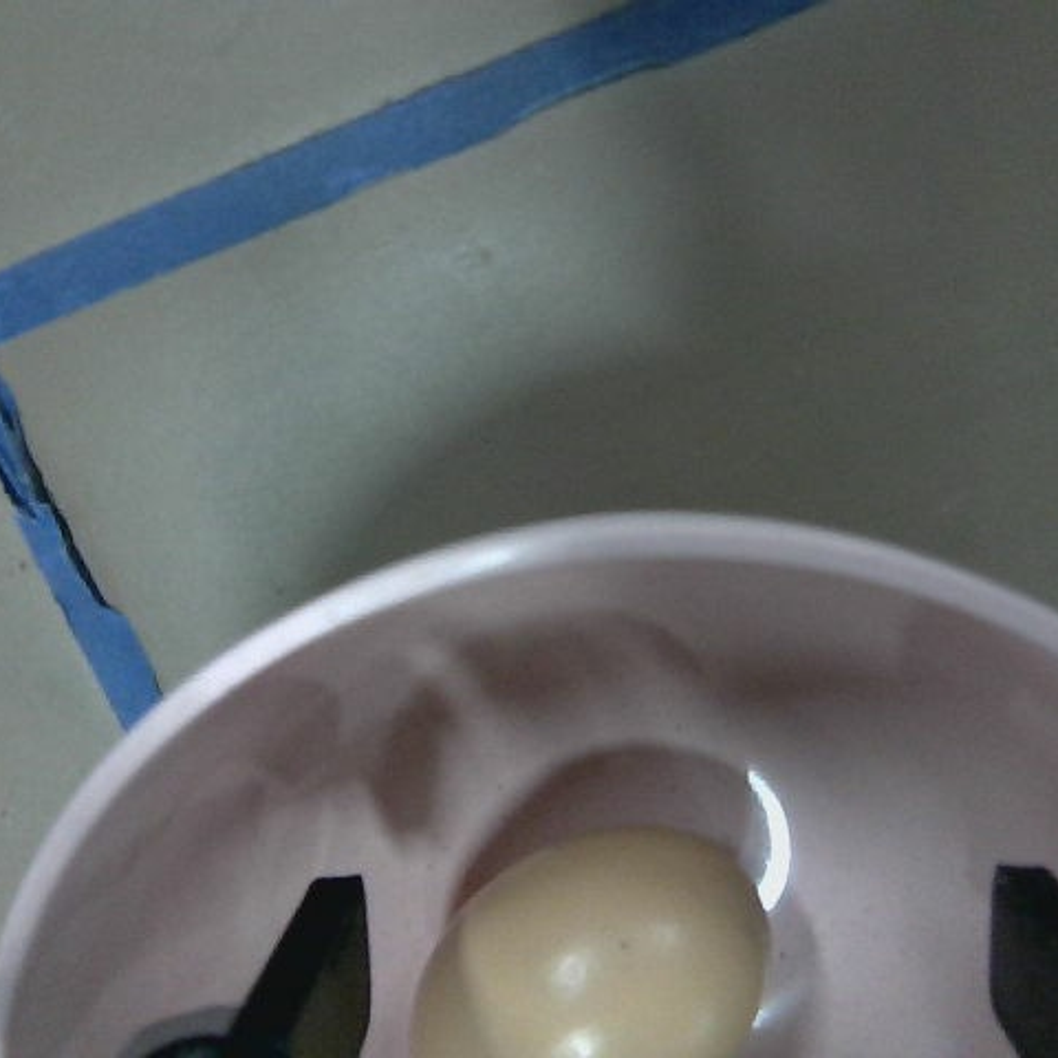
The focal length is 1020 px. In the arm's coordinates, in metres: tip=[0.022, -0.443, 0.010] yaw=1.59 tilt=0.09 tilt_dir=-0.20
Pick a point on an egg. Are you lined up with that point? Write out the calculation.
Egg: at (613, 946)
Spot straight below the gripper: (671, 899)
Gap right in the image ≈ -0.009 m
Gap up in the image ≈ 0.006 m (measured parallel to the ground, though from here the point appears below the landing spot)
Image right, in the arm's axes = (cos(yaw), sin(yaw)) = (cos(1.59), sin(1.59)) = (-0.019, 1.000)
Image up, in the arm's axes = (-sin(yaw), cos(yaw)) = (-1.000, -0.019)
Move = gap right · image right + gap up · image up = -0.009 · (-0.019, 1.000) + 0.006 · (-1.000, -0.019) = (-0.006, -0.009) m
Goal = tip + move = (0.022, -0.443) + (-0.006, -0.009) = (0.016, -0.452) m
Length of the move = √((-0.006)² + (-0.009)²) = 0.011 m
Lined up (within 0.02 m)? 0.011 < 0.02, so yes
